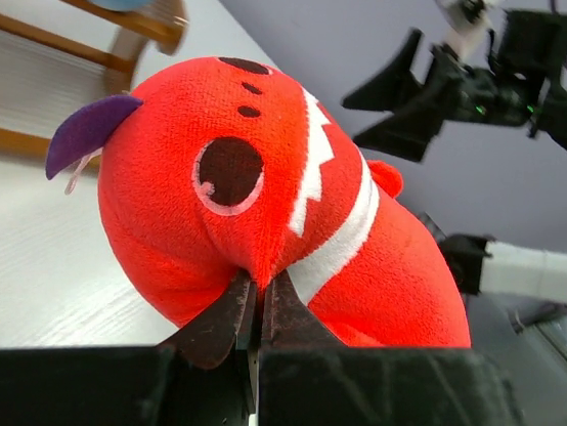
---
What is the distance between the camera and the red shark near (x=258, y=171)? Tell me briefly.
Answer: 4.9 inches.
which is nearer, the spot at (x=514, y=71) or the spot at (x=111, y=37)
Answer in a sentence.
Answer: The spot at (x=514, y=71) is the nearer one.
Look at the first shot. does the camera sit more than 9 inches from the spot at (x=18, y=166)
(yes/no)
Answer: Yes.
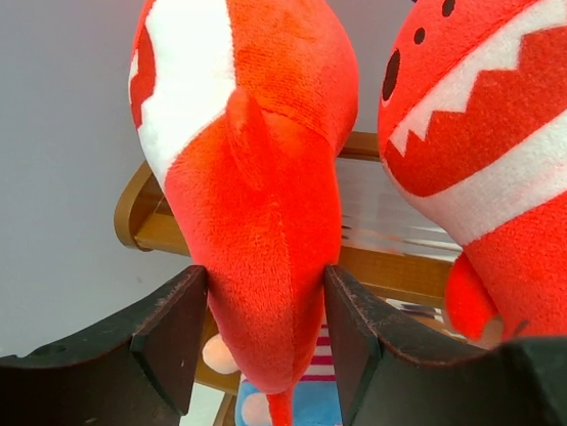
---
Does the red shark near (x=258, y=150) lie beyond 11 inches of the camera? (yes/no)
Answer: No.
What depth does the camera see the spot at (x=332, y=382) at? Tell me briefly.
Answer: 8.7 inches from the camera.
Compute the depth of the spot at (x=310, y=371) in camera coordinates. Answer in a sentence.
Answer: It's about 8.9 inches away.
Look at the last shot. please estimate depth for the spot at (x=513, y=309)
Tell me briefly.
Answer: Maybe 5.3 inches.
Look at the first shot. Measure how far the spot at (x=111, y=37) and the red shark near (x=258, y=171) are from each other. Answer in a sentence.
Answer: The distance is about 20.7 inches.
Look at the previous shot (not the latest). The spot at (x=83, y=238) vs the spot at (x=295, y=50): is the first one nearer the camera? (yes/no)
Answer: Yes.
